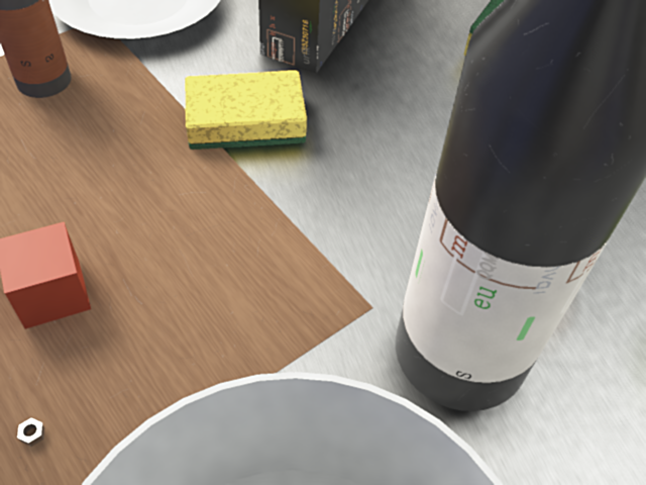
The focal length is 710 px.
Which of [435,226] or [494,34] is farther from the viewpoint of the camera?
[435,226]

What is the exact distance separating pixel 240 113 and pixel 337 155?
0.273 feet

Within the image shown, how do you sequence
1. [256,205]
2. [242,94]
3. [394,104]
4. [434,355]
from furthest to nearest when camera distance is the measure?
[394,104] → [242,94] → [256,205] → [434,355]

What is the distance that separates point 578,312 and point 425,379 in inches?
5.19

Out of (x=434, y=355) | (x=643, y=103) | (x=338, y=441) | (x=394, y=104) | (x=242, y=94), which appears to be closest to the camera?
(x=643, y=103)

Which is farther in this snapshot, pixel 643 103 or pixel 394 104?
pixel 394 104

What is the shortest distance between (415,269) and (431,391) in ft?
0.292

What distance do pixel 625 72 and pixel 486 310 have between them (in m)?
0.144

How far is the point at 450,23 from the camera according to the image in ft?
2.246

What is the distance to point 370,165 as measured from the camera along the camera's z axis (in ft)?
1.860

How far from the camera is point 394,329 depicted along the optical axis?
476 mm

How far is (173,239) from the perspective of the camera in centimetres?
51.2

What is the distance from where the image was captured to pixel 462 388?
1.381 ft

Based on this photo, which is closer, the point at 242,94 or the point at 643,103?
the point at 643,103

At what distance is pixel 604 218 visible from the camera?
0.981ft

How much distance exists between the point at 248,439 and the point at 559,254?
18.1 cm

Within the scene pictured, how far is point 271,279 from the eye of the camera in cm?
49.6

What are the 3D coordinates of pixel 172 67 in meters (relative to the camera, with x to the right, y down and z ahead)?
(-0.133, -0.154, 0.628)

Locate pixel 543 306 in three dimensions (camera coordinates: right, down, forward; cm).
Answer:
(10.8, 3.1, 34.9)

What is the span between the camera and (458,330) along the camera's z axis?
37.8cm

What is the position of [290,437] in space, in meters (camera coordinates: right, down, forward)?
(-0.017, 0.102, 0.376)

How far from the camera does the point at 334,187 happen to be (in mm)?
551

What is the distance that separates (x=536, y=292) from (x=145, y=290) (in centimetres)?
26.7
